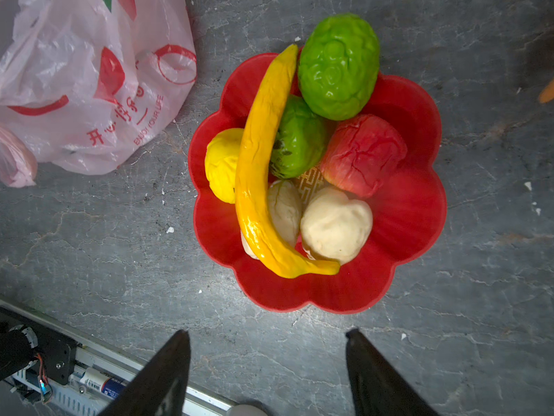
- pixel column 96, row 289 z distance from camera: 0.36 m
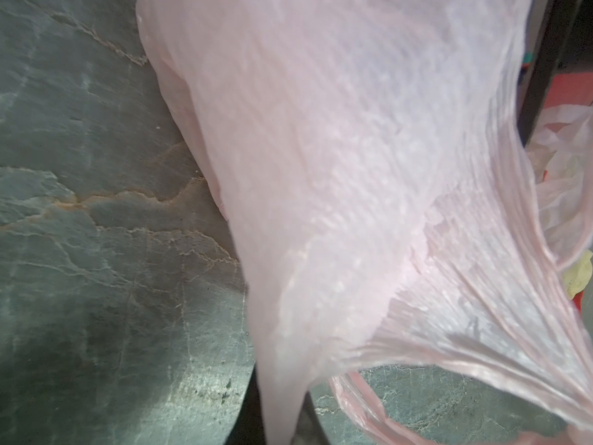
- pixel column 242, row 295 z distance from camera: 0.14 m
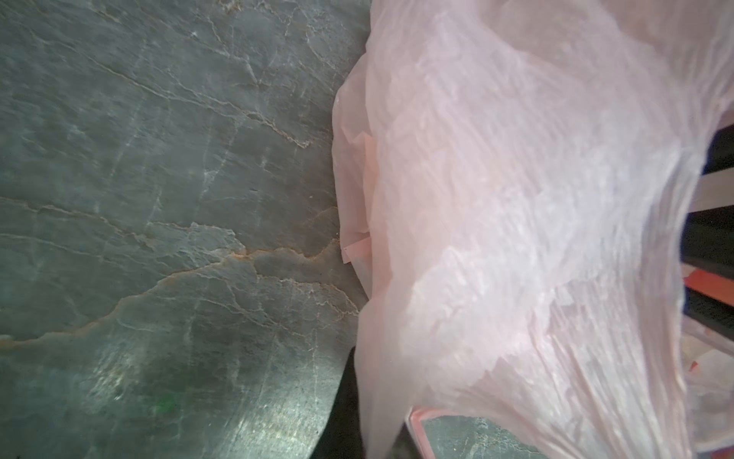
- pixel column 105, row 205 z distance from camera: 0.11 m
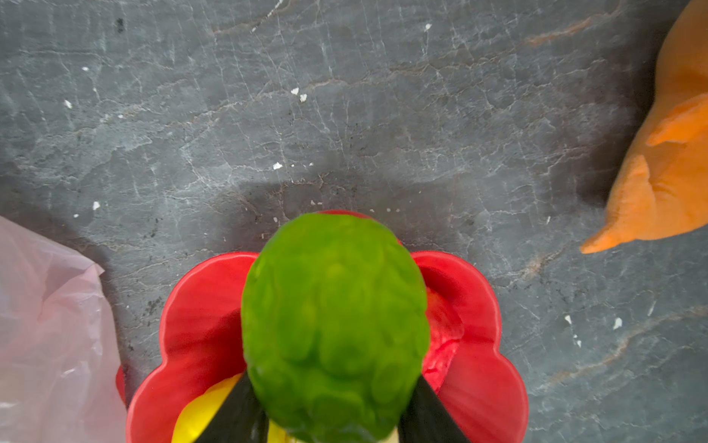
- pixel column 465, row 320 z distance from camera: 0.18 m
